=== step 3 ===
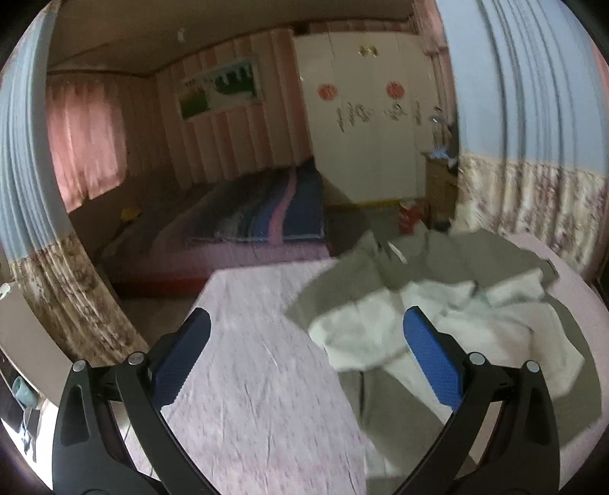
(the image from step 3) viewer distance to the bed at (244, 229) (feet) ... 4.7
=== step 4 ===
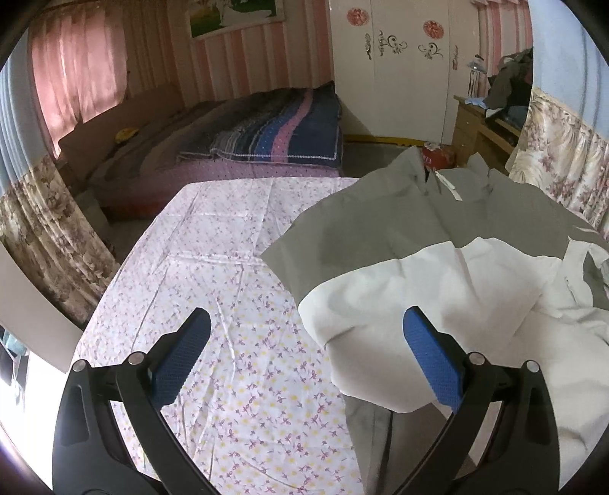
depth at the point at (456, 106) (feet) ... 5.8
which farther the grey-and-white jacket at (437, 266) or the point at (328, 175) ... point at (328, 175)
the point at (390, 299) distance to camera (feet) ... 0.6
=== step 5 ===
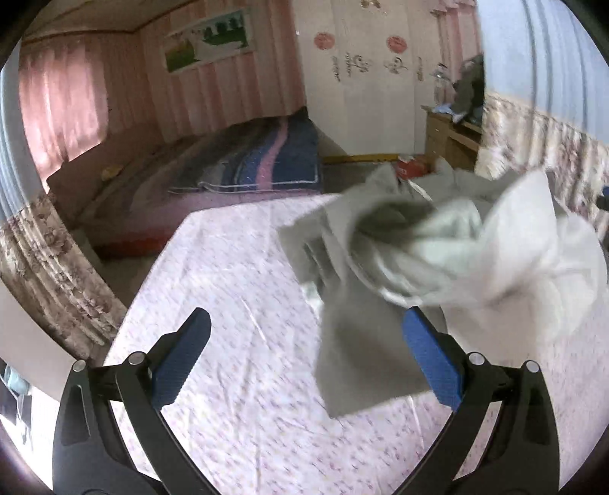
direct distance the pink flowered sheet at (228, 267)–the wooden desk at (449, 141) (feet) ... 6.0
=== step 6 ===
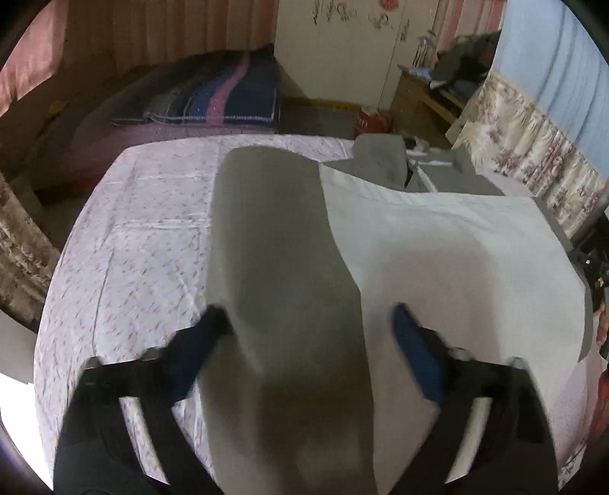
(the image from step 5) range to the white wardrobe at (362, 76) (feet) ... 6.2
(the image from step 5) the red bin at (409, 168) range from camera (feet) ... 5.9
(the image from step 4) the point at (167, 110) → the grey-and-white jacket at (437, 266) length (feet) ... 11.2
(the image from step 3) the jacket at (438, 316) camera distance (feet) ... 1.0
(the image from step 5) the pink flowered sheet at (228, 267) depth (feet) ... 1.1
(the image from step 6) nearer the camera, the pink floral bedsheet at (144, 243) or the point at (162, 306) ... point at (162, 306)
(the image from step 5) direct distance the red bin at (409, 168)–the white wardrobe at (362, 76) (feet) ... 3.6
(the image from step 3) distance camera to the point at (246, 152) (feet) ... 9.9
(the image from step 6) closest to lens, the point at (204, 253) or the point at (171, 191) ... point at (204, 253)
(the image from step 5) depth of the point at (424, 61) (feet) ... 5.6
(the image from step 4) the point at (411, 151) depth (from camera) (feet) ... 1.1
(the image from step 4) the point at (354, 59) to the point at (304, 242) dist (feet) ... 7.7
